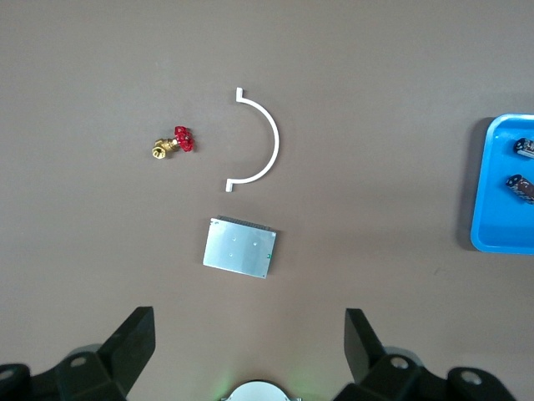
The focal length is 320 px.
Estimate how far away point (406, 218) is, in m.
0.65
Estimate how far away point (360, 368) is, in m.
0.12
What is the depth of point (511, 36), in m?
0.59
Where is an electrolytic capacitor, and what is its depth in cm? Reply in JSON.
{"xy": [521, 187], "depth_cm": 60.4}
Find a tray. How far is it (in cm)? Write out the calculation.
Pixel: (503, 217)
Edge pixels: (502, 115), (502, 252)
Span in the image = 252 − 115 = 137 px
Real span ≈ 26.1 cm
Distance from the camera = focal length × real span / span in the image = 320 × 26.1 / 137 = 61.0 cm
